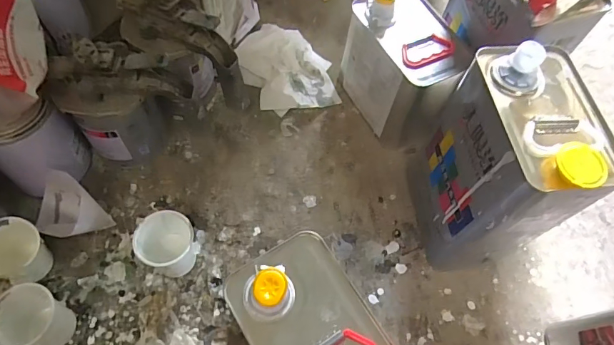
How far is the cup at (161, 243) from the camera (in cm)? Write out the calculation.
Opposite edges: (168, 209), (168, 276)
Actual span ≈ 8.7 cm
Span in the image = 276 - 209 = 67 px
Focal length ≈ 420 px
Depth = focal length × actual span / span in the image = 420 × 8.7 / 67 = 54.5 cm
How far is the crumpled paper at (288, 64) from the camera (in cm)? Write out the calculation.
Opposite edges: (263, 24), (287, 112)
Actual span ≈ 15.7 cm
Span in the image = √((287 - 263)² + (112 - 24)²) = 91 px
Depth = focal length × actual span / span in the image = 420 × 15.7 / 91 = 72.5 cm
